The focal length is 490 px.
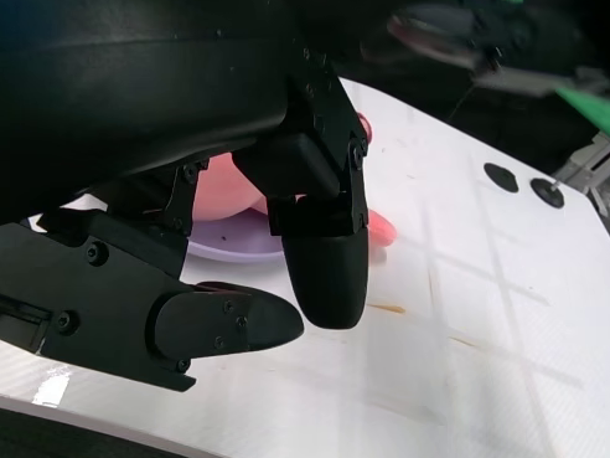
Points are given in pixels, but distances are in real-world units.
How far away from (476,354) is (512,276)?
150 millimetres

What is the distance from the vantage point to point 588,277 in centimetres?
61.8

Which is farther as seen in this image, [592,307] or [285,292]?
[592,307]

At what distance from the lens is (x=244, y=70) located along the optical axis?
0.09 m

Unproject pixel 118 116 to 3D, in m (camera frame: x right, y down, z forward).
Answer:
(-0.025, -0.015, 0.066)

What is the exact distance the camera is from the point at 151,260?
0.11 m

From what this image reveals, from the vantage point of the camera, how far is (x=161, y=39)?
7.0 centimetres

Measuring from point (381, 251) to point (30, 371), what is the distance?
30.8 centimetres

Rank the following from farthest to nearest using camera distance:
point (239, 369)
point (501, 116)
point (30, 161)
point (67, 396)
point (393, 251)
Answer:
point (501, 116) > point (393, 251) > point (239, 369) > point (67, 396) > point (30, 161)

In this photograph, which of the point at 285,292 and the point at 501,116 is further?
the point at 501,116

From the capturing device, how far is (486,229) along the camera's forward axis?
23.09 inches

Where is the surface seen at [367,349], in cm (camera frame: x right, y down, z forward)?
(4.8, 9.2, 37.3)

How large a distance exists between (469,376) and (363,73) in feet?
2.43

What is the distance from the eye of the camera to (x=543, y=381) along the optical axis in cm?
44.1

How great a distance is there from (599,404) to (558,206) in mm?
351

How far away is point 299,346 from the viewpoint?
0.35 meters

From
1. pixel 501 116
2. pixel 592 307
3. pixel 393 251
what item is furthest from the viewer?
pixel 501 116

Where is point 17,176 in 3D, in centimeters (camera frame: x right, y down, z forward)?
(-3.6, -0.7, 6.1)

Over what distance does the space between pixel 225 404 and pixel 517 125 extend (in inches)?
38.14

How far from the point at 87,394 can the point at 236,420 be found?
8.5cm

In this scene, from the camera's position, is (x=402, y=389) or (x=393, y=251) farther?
(x=393, y=251)

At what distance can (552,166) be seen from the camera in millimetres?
1109

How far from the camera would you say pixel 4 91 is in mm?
57
